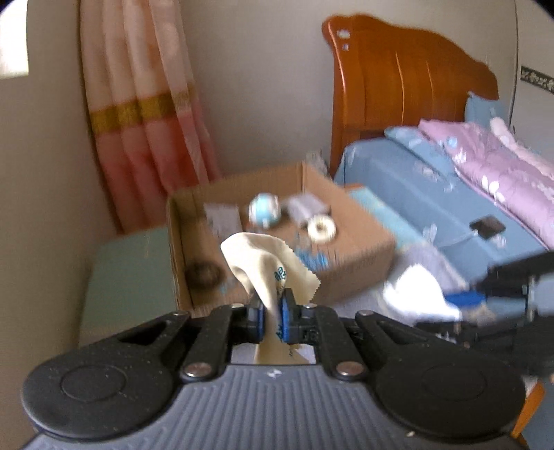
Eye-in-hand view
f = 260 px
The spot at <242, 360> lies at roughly 0.258 m from the camera.
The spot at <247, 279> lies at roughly 0.148 m from the camera.
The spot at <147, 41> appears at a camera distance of 0.453 m.
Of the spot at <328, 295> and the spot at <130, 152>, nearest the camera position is the spot at <328, 295>.
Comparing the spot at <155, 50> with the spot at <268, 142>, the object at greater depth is the spot at <268, 142>.
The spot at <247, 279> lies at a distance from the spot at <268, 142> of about 1.100 m.
